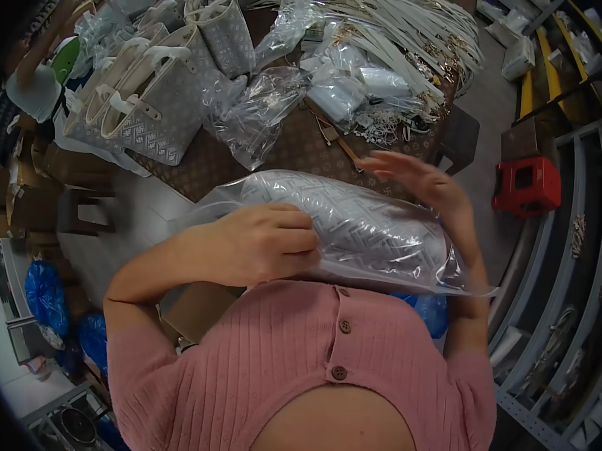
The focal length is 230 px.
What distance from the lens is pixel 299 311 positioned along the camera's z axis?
19.8cm

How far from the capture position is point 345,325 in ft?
0.627

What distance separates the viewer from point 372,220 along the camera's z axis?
25.5 cm

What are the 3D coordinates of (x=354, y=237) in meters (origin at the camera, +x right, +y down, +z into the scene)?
(0.059, 0.013, 0.251)

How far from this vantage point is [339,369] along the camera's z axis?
6.24 inches

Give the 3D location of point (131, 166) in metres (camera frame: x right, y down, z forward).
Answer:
(-1.151, -0.392, 1.212)

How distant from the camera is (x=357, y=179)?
56.9 centimetres

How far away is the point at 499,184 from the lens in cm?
116.3

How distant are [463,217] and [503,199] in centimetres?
142.6

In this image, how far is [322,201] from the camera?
26.7cm

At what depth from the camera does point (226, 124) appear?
57.7 centimetres

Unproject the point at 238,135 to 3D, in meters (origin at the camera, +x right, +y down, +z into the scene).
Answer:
(-0.166, -0.233, 0.554)

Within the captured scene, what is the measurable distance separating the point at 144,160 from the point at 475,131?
1.372 metres

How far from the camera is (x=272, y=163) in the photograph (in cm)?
58.0

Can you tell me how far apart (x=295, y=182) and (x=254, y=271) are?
148 millimetres

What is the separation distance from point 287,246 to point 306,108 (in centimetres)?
53.1

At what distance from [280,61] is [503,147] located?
1.601 metres

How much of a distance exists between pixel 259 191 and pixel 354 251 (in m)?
0.129
